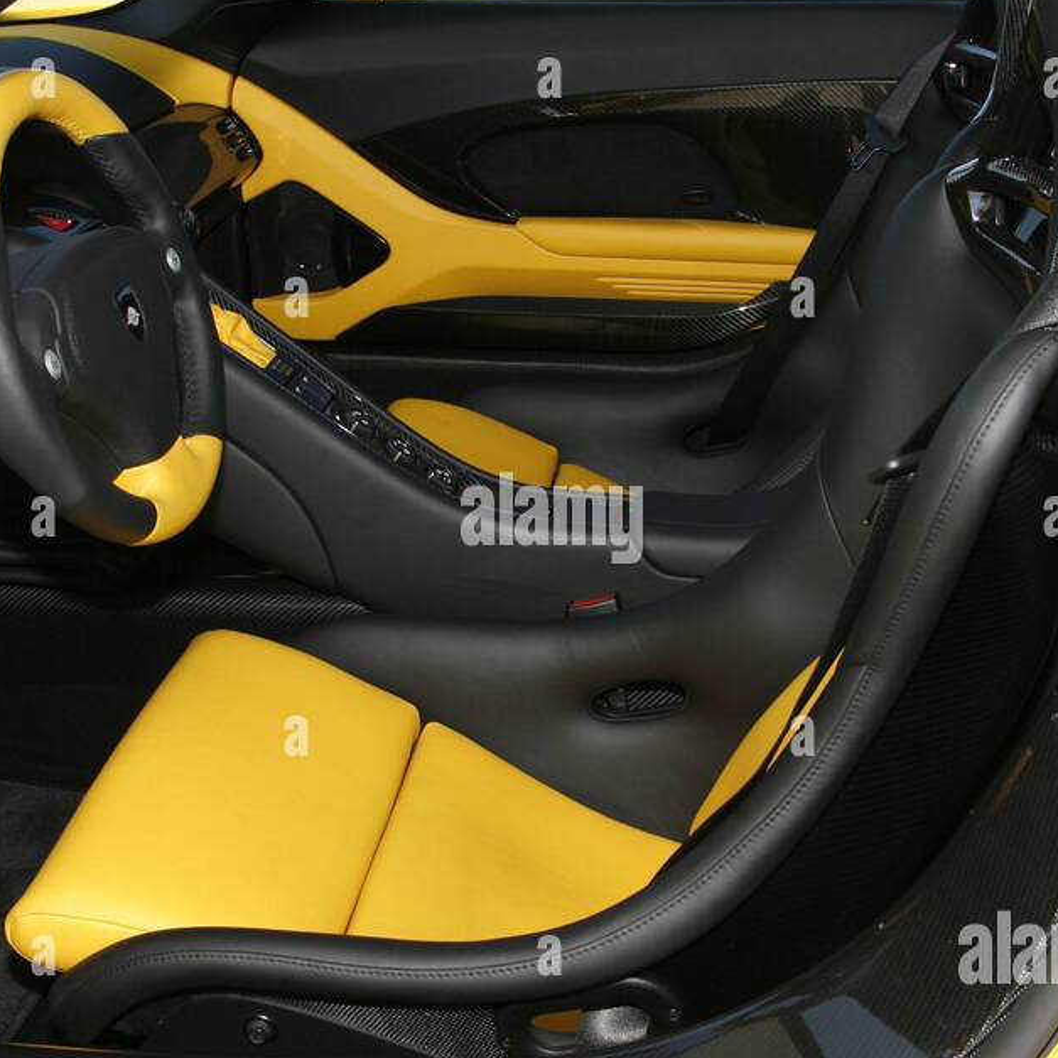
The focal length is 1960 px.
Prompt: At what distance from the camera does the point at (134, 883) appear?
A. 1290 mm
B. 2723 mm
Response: A. 1290 mm

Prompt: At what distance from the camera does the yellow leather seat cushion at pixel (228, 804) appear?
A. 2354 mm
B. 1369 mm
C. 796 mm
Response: B. 1369 mm

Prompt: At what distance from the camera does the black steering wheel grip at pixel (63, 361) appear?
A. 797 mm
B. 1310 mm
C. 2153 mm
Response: B. 1310 mm

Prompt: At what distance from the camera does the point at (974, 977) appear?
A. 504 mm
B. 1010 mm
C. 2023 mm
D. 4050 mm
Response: B. 1010 mm

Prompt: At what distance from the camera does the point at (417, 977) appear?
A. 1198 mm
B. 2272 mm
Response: A. 1198 mm

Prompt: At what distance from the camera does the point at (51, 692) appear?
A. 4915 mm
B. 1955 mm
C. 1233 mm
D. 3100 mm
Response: B. 1955 mm

